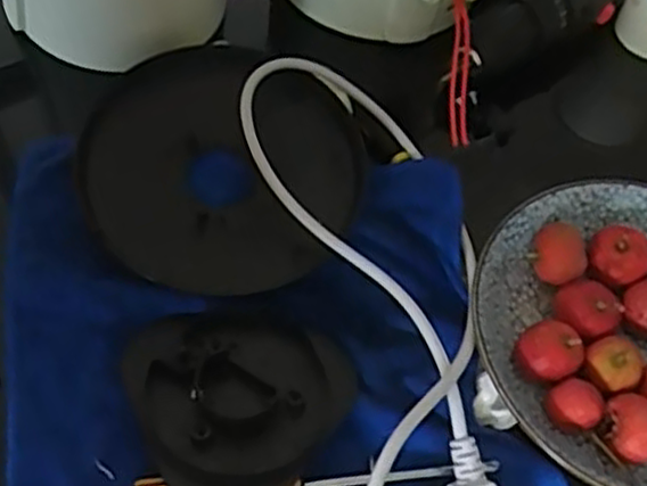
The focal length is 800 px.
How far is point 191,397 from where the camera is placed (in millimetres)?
384

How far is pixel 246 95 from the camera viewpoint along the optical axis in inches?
17.88

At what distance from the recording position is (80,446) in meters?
0.377

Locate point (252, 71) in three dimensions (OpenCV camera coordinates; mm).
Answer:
(-41, -97, 455)

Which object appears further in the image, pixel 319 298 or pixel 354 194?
pixel 354 194

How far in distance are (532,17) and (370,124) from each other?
0.401ft

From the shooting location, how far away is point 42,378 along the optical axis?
0.390 m

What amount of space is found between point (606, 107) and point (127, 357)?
40.2 centimetres

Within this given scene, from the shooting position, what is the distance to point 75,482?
0.370 metres

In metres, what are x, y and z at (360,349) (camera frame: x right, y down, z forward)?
(0.018, 0.055, 0.412)

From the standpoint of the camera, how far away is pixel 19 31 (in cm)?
49.7

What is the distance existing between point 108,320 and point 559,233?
240 millimetres

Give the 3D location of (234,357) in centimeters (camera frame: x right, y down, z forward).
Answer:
(-4.6, 5.8, 40.2)

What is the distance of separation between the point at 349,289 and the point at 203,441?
114mm

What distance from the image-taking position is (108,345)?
1.319 ft

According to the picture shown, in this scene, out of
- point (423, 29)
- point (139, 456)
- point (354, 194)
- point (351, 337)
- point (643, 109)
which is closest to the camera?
point (139, 456)

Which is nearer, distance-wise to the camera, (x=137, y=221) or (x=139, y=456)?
(x=139, y=456)

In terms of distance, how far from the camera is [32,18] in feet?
1.588

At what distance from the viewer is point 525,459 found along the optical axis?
0.395 m

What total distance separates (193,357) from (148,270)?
2.24 inches

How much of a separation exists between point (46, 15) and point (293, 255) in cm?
21.7

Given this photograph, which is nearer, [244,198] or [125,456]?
[125,456]

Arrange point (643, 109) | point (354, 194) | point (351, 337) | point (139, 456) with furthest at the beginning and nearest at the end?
1. point (643, 109)
2. point (354, 194)
3. point (351, 337)
4. point (139, 456)
